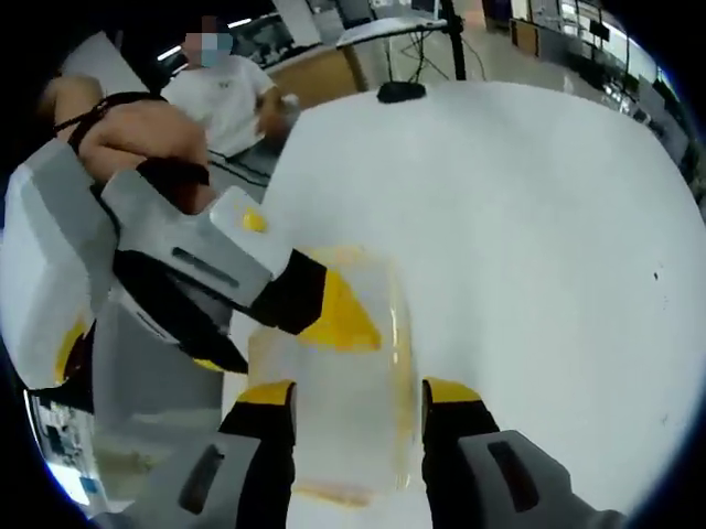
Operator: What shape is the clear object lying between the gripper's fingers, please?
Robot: Roughly rectangular
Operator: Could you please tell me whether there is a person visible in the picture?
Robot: Yes, there is.
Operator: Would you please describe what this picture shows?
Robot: A fisheye view shows grippers with yellow tips around a clear object with yellowish edges on a white table, with a seated person and an indoor workspace in the background.
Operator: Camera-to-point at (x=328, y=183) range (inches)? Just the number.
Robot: 12.2
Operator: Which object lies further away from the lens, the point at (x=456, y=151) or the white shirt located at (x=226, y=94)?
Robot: white shirt located at (x=226, y=94)
